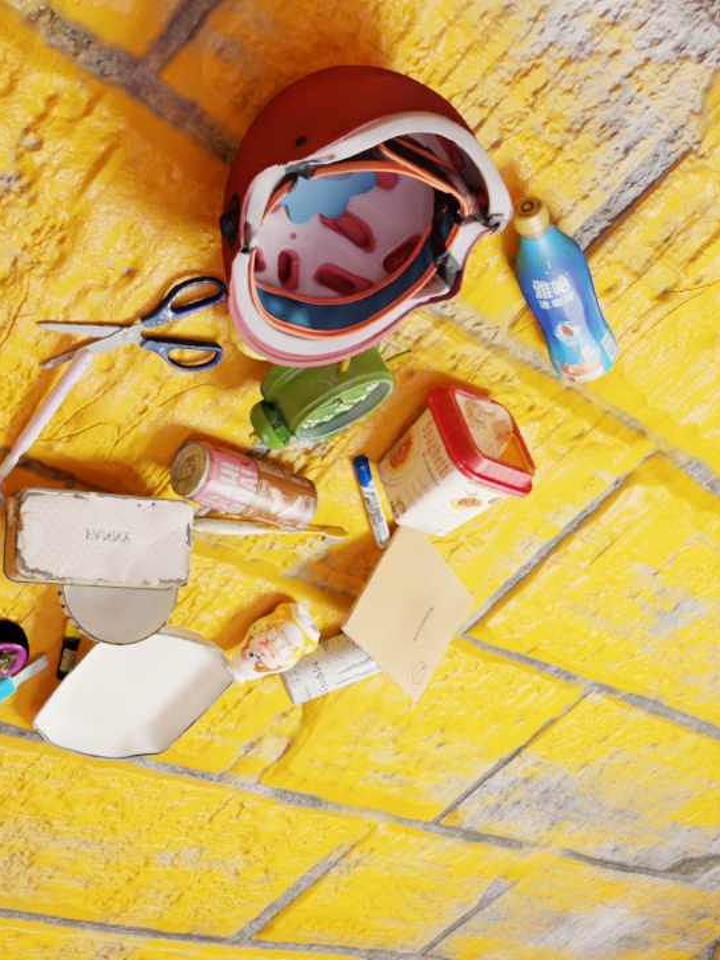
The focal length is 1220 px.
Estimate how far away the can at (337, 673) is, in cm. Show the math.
Opposite edges: (283, 684), (364, 651)
Actual span ~ 10.2 cm
Span in the image = sqrt((364 - 283)**2 + (684 - 651)**2) = 87 px
Depth = focal length * actual span / span in the image = 1220 * 10.2 / 87 = 143.0 cm
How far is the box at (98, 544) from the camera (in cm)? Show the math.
Opposite edges: (4, 534), (192, 544)
Actual span ~ 17.2 cm
Span in the image = sqrt((192 - 4)**2 + (544 - 534)**2) = 188 px
Depth = focal length * actual span / span in the image = 1220 * 17.2 / 188 = 111.6 cm
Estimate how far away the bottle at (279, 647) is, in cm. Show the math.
Opposite edges: (232, 674), (312, 616)
Actual span ~ 10.9 cm
Span in the image = sqrt((312 - 232)**2 + (674 - 616)**2) = 99 px
Depth = focal length * actual span / span in the image = 1220 * 10.9 / 99 = 134.3 cm
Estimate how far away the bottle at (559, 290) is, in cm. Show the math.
Opposite edges: (526, 198), (593, 380)
Actual span ~ 18.0 cm
Span in the image = sqrt((593 - 526)**2 + (380 - 198)**2) = 194 px
Depth = focal length * actual span / span in the image = 1220 * 18.0 / 194 = 113.2 cm
